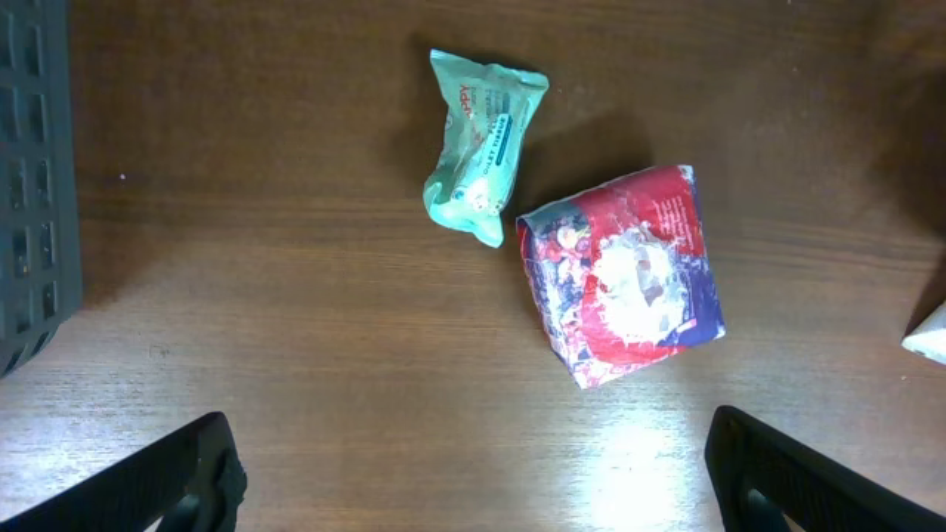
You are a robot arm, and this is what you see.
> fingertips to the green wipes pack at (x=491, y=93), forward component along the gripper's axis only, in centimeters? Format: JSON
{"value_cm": 26.0}
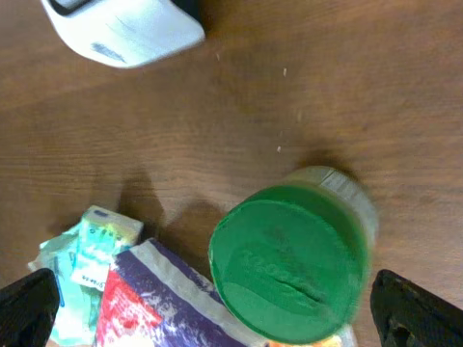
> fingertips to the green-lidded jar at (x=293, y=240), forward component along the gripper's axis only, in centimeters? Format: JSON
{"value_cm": 2.9}
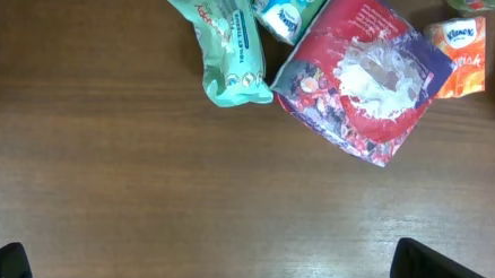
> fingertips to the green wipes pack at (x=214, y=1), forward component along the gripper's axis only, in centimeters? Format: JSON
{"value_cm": 25.9}
